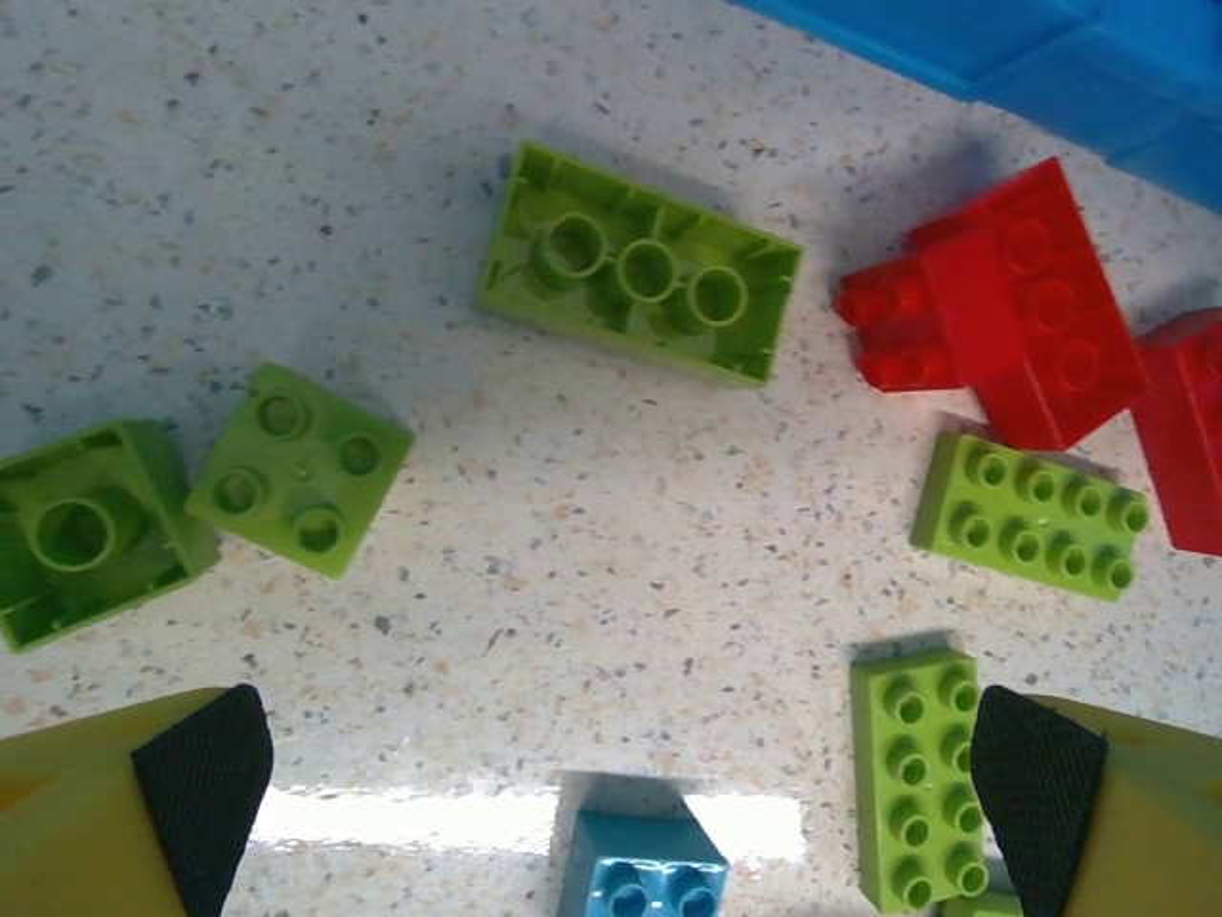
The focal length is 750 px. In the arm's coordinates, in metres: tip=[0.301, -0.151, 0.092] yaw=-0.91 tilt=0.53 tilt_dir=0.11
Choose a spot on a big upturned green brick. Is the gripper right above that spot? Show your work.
Big upturned green brick: pixel (640, 268)
Going straight down, the gripper lands at: (520, 596)
Gap right in the picture ≈ 0.024 m
Gap up in the picture ≈ 0.073 m
Picture right, in the arm's axes = (cos(yaw), sin(yaw)) = (cos(-0.91), sin(-0.91)) = (0.614, -0.790)
Picture up, in the arm's axes = (-sin(yaw), cos(yaw)) = (0.790, 0.614)
Move = gap right × picture right + gap up × picture up = 0.024 × (0.614, -0.790) + 0.073 × (0.790, 0.614) = (0.072, 0.026) m
Target = tip + move = (0.301, -0.151) + (0.072, 0.026) = (0.373, -0.125) m
Distance to move = √(0.072² + 0.026²) = 0.077 m
Lined up (within 0.02 m)? 0.077 ≥ 0.02, so no
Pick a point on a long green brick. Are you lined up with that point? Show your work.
Long green brick: pixel (917, 774)
Going straight down, the gripper lands at: (520, 596)
Gap right in the picture ≈ 0.099 m
Gap up in the picture ≈ -0.049 m
Picture right, in the arm's axes = (cos(yaw), sin(yaw)) = (cos(-0.91), sin(-0.91)) = (0.614, -0.790)
Picture up, in the arm's axes = (-sin(yaw), cos(yaw)) = (0.790, 0.614)
Move = gap right × picture right + gap up × picture up = 0.099 × (0.614, -0.790) + (-0.049) × (0.790, 0.614) = (0.022, -0.108) m
Target = tip + move = (0.301, -0.151) + (0.022, -0.108) = (0.323, -0.259) m
Distance to move = √(0.022² + (-0.108)²) = 0.110 m
Lined up (within 0.02 m)? 0.110 ≥ 0.02, so no
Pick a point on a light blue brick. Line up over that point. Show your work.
Light blue brick: pixel (640, 870)
Going straight down, the gripper lands at: (520, 596)
Gap right in the picture ≈ 0.024 m
Gap up in the picture ≈ -0.058 m
Picture right, in the arm's axes = (cos(yaw), sin(yaw)) = (cos(-0.91), sin(-0.91)) = (0.614, -0.790)
Picture up, in the arm's axes = (-sin(yaw), cos(yaw)) = (0.790, 0.614)
Move = gap right × picture right + gap up × picture up = 0.024 × (0.614, -0.790) + (-0.058) × (0.790, 0.614) = (-0.031, -0.055) m
Target = tip + move = (0.301, -0.151) + (-0.031, -0.055) = (0.270, -0.206) m
Distance to move = √((-0.031)² + (-0.055)²) = 0.063 m
Lined up before moving (within 0.02 m)? 0.063 ≥ 0.02, so no
